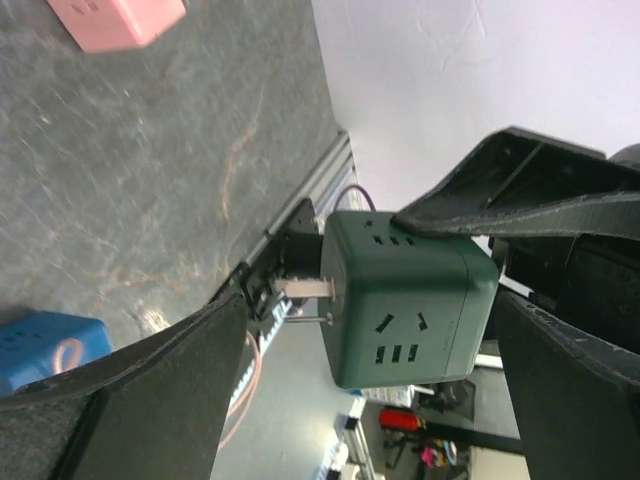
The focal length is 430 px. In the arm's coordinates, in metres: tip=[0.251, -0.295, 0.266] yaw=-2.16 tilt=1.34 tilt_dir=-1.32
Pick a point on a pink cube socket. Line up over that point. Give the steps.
Pink cube socket: pixel (112, 25)
Spot straight below the gripper: (368, 295)
Error right in the image ~ 0.082 m, ignoring height (the point only appears left of the landing spot because of the viewpoint)
Error up in the image ~ 0.154 m
Image right, in the arm's axes = (cos(yaw), sin(yaw)) = (cos(-2.16), sin(-2.16)) = (-0.556, -0.831)
Image up, in the arm's axes = (-sin(yaw), cos(yaw)) = (0.831, -0.556)
Move = error right * image right + error up * image up = 0.082 * (-0.556, -0.831) + 0.154 * (0.831, -0.556) = (0.082, -0.154) m
Goal = tip + move = (0.251, -0.295) + (0.082, -0.154) = (0.333, -0.449) m
Distance to move = sqrt(0.082**2 + (-0.154)**2) = 0.174 m
Already lined up (within 0.02 m)? 0.174 >= 0.02, so no
